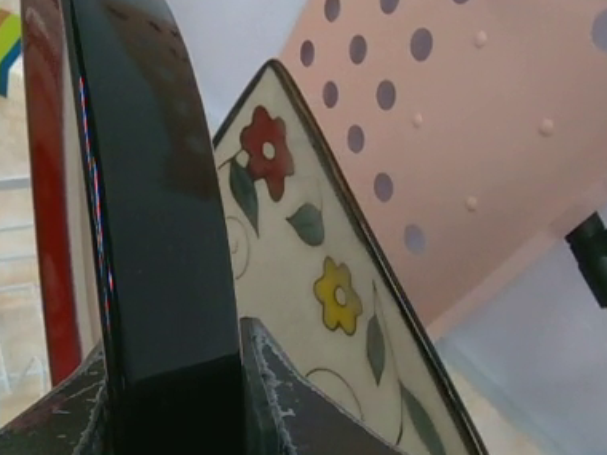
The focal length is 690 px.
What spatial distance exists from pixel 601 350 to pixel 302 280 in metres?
0.298

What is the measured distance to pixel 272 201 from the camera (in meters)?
0.338

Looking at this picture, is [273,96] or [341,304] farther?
[273,96]

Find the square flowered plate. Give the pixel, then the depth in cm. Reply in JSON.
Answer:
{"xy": [304, 249], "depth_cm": 32.1}

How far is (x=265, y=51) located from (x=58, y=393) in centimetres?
50.1

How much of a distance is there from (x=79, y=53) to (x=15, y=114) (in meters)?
0.465

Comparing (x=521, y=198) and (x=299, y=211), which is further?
(x=521, y=198)

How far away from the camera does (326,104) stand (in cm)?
51.7

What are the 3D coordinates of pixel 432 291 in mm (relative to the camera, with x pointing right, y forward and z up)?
(79, 448, -40)

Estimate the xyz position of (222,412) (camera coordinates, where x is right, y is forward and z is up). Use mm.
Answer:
(-14, 117, -32)

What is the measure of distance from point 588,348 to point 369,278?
31.3 centimetres

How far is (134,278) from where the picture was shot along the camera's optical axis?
0.361ft

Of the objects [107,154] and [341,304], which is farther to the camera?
[341,304]

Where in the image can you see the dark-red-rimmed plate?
[50,155]

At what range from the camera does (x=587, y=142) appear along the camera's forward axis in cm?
35.1

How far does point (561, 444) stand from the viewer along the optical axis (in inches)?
22.23

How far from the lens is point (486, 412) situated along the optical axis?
0.553 metres

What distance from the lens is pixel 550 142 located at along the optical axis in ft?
1.205

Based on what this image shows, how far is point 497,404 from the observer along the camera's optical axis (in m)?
0.563
